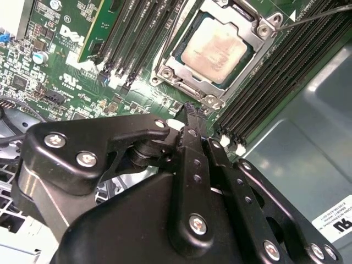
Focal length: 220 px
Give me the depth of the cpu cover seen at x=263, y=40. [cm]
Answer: 17.4 cm
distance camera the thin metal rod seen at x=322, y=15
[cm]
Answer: 13.6 cm
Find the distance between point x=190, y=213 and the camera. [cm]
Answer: 6.4 cm
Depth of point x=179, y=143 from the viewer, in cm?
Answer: 11.1 cm
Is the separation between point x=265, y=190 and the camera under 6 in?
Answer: yes
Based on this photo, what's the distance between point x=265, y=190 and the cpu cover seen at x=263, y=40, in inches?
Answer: 4.9 in
